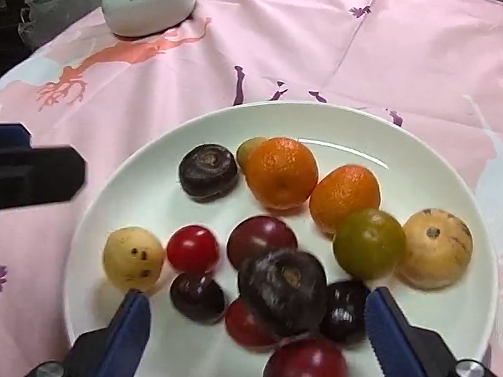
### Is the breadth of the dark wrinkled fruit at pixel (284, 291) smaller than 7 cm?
Yes

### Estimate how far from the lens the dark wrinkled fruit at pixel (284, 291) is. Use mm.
166 mm

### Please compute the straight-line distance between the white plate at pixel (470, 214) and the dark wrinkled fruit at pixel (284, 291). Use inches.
5.1 in

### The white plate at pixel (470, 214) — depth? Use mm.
211 mm

